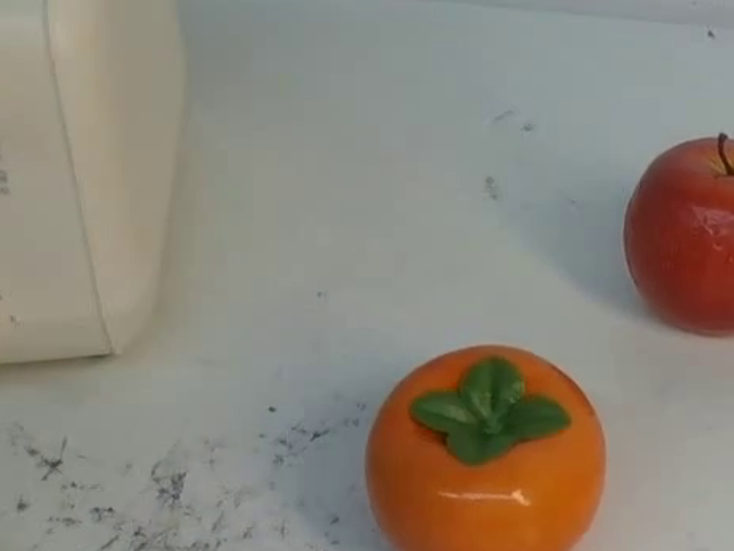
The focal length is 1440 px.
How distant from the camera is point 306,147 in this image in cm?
74.7

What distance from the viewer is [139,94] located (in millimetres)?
594

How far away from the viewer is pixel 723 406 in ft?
1.863

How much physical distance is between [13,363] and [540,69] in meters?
0.348

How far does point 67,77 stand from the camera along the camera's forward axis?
512mm

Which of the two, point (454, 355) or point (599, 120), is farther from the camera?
point (599, 120)

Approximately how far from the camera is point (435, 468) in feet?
1.547

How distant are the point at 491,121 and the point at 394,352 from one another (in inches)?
7.66

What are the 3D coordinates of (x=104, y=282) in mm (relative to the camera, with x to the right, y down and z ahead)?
(-100, 3, 565)

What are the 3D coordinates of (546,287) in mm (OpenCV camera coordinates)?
(80, 5, 640)

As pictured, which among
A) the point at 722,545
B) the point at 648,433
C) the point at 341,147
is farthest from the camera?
the point at 341,147

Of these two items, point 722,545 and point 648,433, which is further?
point 648,433

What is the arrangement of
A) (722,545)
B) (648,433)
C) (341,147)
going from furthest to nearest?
(341,147) > (648,433) > (722,545)

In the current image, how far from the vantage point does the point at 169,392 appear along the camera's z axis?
1.960ft

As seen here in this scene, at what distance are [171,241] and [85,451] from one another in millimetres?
143

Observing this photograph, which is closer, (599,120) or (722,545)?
(722,545)

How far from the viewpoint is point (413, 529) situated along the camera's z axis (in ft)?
1.556

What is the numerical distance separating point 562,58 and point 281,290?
253 millimetres

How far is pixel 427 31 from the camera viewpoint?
842 millimetres

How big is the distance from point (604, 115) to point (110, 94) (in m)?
0.307

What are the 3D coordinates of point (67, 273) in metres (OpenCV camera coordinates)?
(-0.111, -0.001, 0.557)

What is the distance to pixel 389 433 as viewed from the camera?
19.23 inches

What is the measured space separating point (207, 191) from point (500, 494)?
30.3 cm
